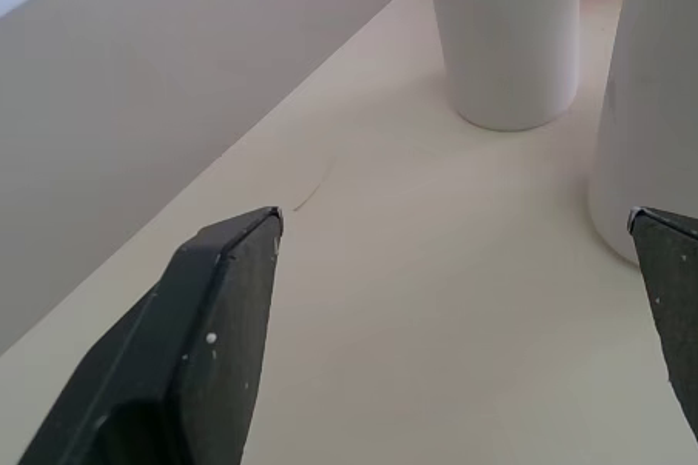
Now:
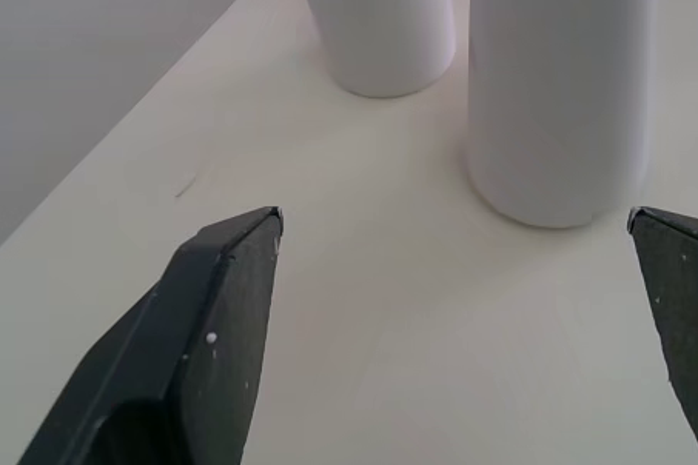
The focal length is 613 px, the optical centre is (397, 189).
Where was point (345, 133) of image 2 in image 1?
[463, 162]
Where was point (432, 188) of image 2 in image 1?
[548, 224]
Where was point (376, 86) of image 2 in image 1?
[497, 119]
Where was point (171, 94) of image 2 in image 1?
[297, 111]
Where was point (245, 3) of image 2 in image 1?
[371, 31]
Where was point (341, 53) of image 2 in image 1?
[466, 84]
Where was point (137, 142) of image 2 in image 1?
[263, 154]
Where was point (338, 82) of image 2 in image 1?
[458, 112]
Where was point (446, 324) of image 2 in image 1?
[556, 361]
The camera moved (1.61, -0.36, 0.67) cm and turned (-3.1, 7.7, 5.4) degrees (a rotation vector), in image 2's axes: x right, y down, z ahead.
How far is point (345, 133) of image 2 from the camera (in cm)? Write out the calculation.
Match in image 1: (463, 162)
Lens distortion: small
Without the rotation = (463, 162) rotated by (3.1, -7.7, -5.4) degrees = (376, 127)
Shift in x = 376 - 345 = 31 px
Pixels from centre = 376 - 397 = -21 px
Depth = (focal length * move right - pixels from centre * move ahead) / shift = (613 * 1.61 - (-21) * 0.67) / 31 = (986.93 - (-14.07)) / 31 = 1001 / 31 = 32.3 cm
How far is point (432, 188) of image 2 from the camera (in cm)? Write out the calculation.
Match in image 1: (548, 224)
Lens distortion: small
Without the rotation = (548, 224) rotated by (3.1, -7.7, -5.4) degrees = (464, 180)
Shift in x = 464 - 432 = 32 px
Pixels from centre = 464 - 397 = 67 px
Depth = (focal length * move right - pixels from centre * move ahead) / shift = (613 * 1.61 - 67 * 0.67) / 32 = (986.93 - 44.89) / 32 = 942.04 / 32 = 29.4 cm
